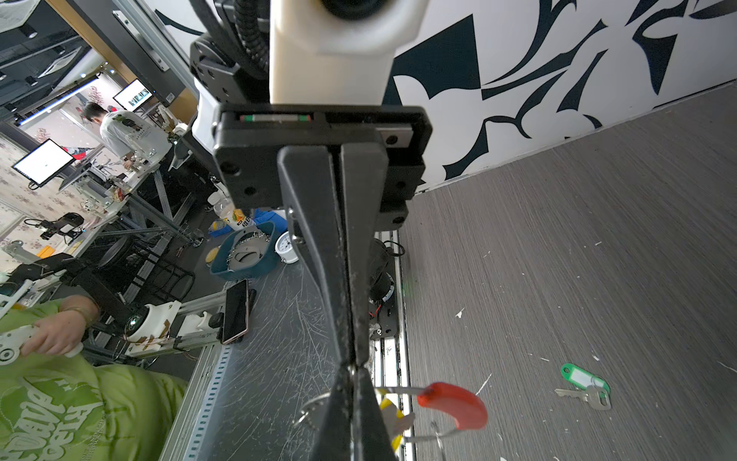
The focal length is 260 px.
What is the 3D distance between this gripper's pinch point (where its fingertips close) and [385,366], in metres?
0.417

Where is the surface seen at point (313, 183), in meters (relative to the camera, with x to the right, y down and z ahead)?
(-0.014, -0.018, 0.099)

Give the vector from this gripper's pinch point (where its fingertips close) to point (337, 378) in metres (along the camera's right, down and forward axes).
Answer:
(-0.003, -0.006, -0.010)

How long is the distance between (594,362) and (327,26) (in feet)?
1.581

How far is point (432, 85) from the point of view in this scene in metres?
0.561

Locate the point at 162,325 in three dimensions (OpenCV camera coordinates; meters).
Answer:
(-0.588, 0.272, 0.807)

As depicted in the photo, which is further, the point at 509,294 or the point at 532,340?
the point at 509,294

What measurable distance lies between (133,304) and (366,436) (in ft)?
3.314

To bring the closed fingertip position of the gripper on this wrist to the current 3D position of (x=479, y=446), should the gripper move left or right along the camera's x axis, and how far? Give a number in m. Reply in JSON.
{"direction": "right", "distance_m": 0.175}

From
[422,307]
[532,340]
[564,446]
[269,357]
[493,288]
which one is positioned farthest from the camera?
[269,357]

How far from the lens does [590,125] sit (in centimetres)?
60.2

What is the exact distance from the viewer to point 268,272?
2.547ft

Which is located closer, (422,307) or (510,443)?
(510,443)

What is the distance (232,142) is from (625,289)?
533 mm

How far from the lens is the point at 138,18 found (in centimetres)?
48.3

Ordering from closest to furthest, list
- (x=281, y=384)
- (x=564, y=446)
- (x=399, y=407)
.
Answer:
(x=564, y=446) → (x=399, y=407) → (x=281, y=384)

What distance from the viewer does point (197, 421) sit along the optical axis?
587mm

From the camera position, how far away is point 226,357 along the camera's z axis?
0.661 m

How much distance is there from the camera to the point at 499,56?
1.698 feet

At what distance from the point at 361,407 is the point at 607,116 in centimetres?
82.6

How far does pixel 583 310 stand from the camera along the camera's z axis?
0.382 m

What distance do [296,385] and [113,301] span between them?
0.635 m

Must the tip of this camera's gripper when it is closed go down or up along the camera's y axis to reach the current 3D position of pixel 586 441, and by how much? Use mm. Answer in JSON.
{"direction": "down", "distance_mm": 183}

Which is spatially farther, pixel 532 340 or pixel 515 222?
pixel 515 222

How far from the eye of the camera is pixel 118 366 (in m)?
0.781

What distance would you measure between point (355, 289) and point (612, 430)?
16.67 inches

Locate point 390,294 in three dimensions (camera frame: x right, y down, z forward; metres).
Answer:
(0.080, 0.120, 0.534)
